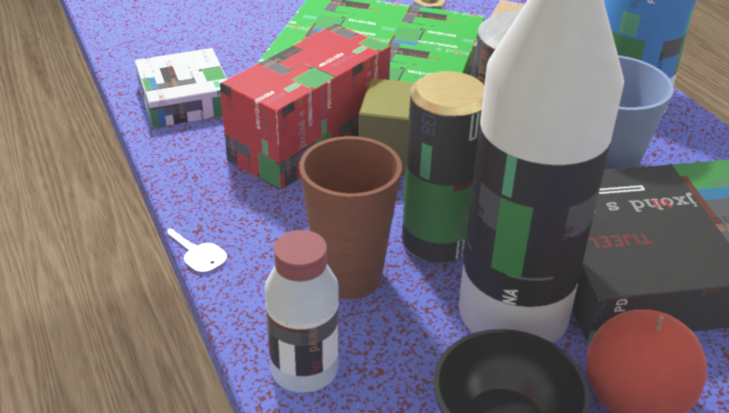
How far into the scene is the cup located at column 352, row 215, counting from the camera? Measure in m.
0.558 m

From where the camera stands, is the point at column 683, row 0 or the can located at column 440, row 164 closer?
the can located at column 440, row 164

Given 1 m, is the key located at column 200, row 255 nearer the camera than that? Yes or no?
yes

